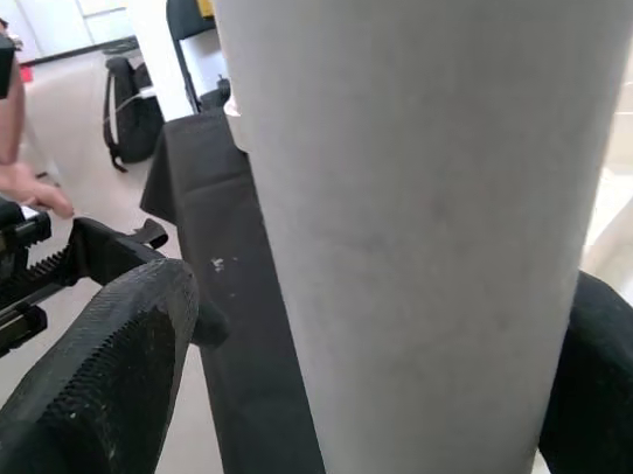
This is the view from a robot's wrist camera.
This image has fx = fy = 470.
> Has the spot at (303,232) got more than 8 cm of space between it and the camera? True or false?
false
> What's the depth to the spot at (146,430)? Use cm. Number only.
6.9
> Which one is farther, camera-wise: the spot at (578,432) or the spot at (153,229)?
spot at (153,229)
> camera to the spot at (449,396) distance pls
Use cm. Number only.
5.7
